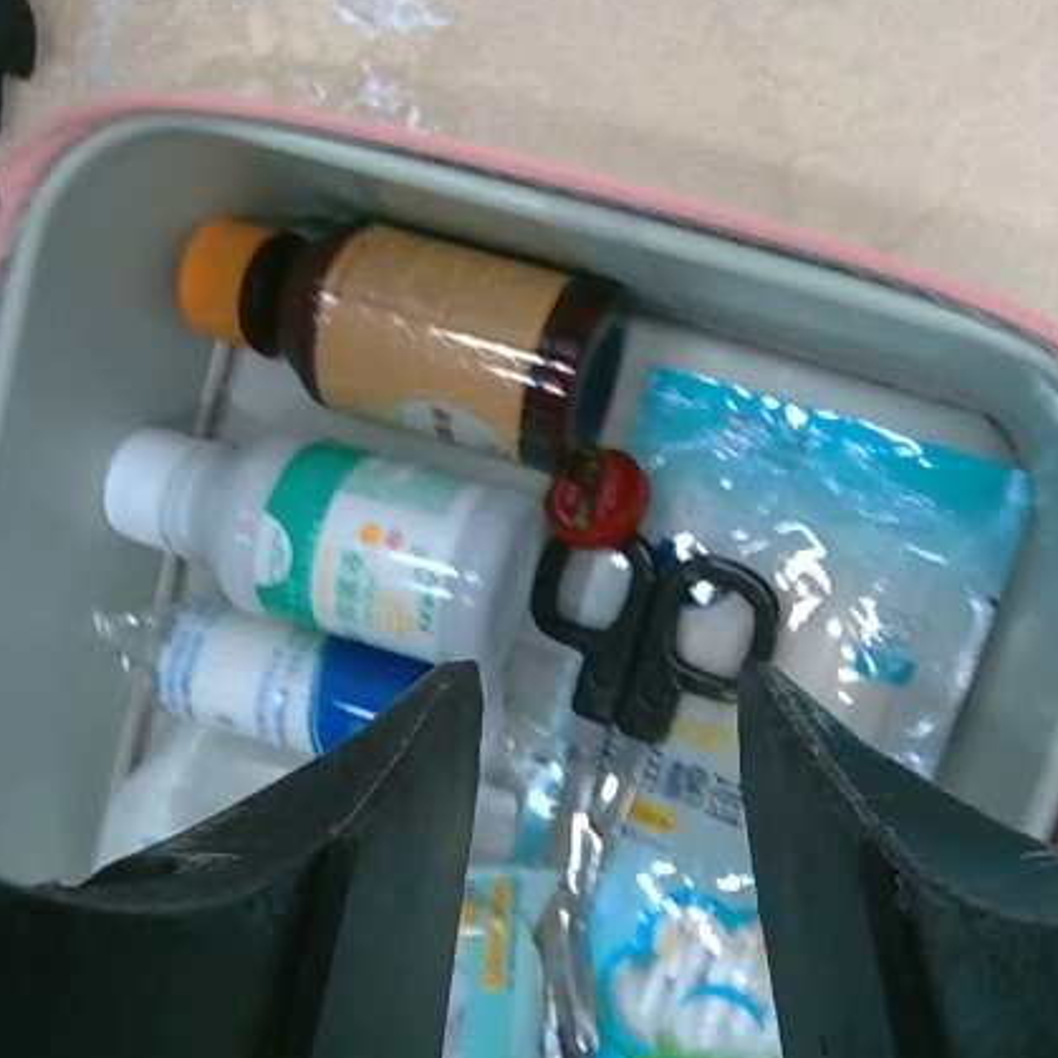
For the red cap, the width is 2.4 cm.
A string stretched from the white bottle at (397, 556) to the red cap at (599, 498) would measure 5.0 cm.
The real-world width of the white bottle at (397, 556) is close to 4.1 cm.
